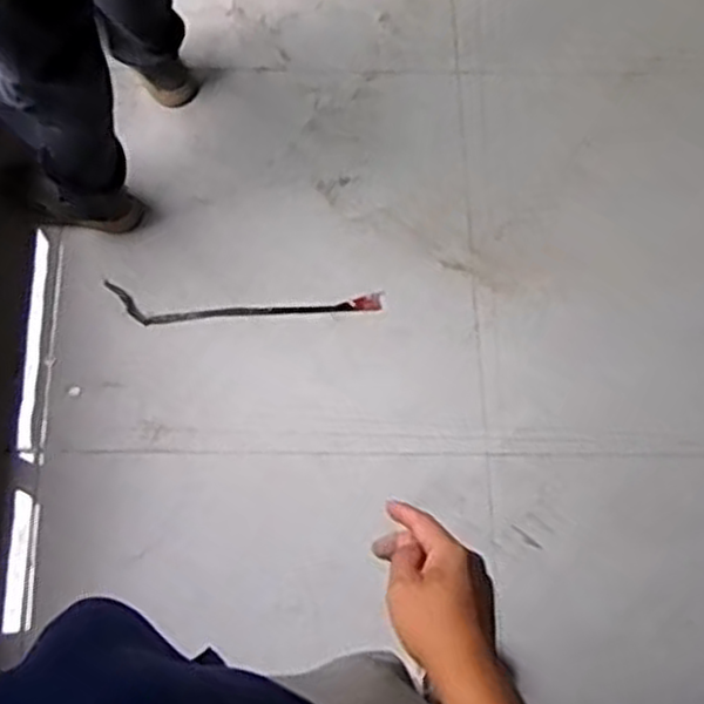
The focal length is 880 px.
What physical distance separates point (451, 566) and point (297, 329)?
1.040 metres

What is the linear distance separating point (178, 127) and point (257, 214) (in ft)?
0.844

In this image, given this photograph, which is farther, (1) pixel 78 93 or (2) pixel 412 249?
(2) pixel 412 249

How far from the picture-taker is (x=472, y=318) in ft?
5.485

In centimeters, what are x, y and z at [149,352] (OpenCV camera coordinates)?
(-38.1, 0.1, 162.8)

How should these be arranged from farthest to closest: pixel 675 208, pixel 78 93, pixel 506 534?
pixel 675 208
pixel 506 534
pixel 78 93

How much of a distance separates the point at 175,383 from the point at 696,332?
1.012 m

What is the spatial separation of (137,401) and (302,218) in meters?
0.474

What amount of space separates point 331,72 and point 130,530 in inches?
39.46

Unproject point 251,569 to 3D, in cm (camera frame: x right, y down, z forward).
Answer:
(-17.5, 37.6, 153.3)

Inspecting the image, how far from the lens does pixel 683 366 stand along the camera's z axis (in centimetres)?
176.0

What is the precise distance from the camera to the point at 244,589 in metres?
1.517

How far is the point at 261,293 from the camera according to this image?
5.519ft

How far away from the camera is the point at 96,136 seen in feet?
4.569

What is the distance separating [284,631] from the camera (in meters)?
1.493

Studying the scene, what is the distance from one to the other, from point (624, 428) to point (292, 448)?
61.9 centimetres

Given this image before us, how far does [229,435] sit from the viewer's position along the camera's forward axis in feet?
5.256

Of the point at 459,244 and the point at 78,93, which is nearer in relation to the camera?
the point at 78,93

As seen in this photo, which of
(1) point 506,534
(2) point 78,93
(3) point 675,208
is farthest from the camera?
(3) point 675,208

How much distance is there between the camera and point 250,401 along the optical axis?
1623 mm

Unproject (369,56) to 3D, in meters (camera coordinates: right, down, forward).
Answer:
(0.035, -0.620, 1.825)

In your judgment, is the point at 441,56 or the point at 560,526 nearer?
the point at 560,526

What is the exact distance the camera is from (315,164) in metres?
1.747
